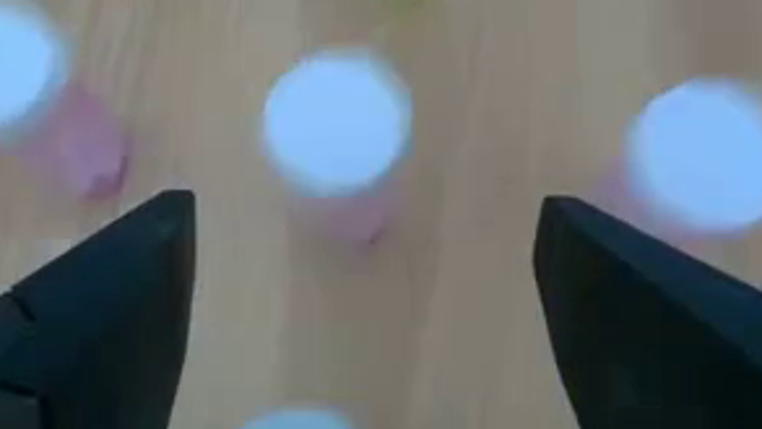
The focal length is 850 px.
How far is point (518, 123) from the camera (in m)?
0.214
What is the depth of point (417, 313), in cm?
19.9
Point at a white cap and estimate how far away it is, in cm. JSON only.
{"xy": [341, 105], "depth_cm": 15.7}
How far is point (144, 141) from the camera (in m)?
0.223
